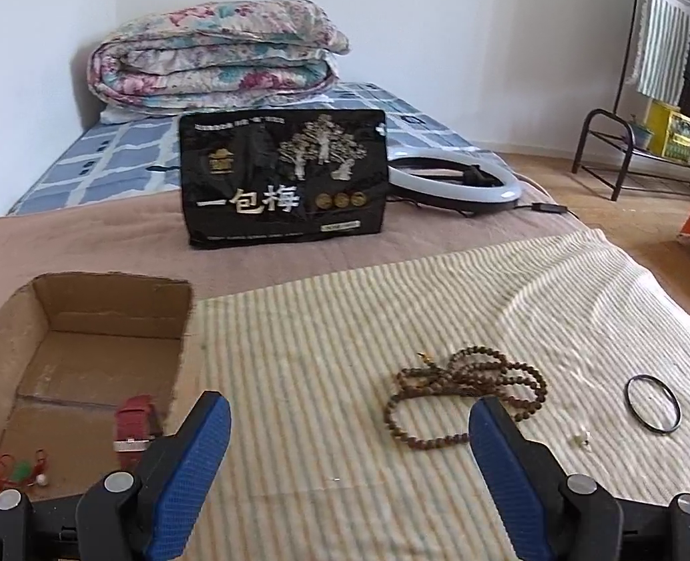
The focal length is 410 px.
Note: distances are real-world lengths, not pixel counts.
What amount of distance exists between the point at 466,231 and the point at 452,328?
0.203m

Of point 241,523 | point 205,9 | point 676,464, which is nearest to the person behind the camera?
point 241,523

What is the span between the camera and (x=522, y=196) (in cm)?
64.4

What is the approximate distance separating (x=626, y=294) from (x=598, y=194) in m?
1.548

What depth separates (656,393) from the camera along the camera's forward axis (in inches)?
11.93

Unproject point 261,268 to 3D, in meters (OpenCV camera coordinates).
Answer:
(-0.088, -0.013, 0.427)

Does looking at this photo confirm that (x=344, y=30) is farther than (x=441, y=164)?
Yes

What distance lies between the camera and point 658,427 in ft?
0.892

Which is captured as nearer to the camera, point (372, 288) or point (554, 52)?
point (372, 288)

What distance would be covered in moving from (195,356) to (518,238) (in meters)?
0.435

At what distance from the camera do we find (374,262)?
45.2 cm

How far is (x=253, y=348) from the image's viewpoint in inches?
13.07

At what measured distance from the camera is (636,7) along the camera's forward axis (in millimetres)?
1217

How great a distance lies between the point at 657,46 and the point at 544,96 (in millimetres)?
715

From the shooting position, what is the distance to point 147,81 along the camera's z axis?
36.99 inches

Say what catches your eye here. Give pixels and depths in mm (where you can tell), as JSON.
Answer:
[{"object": "little red cord charm", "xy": [11, 467]}, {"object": "red watch", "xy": [135, 421], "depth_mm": 199}, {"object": "cardboard box", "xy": [91, 307], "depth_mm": 305}]

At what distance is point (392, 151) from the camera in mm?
709

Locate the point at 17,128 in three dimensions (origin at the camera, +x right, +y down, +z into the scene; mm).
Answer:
(-655, -312, 588)
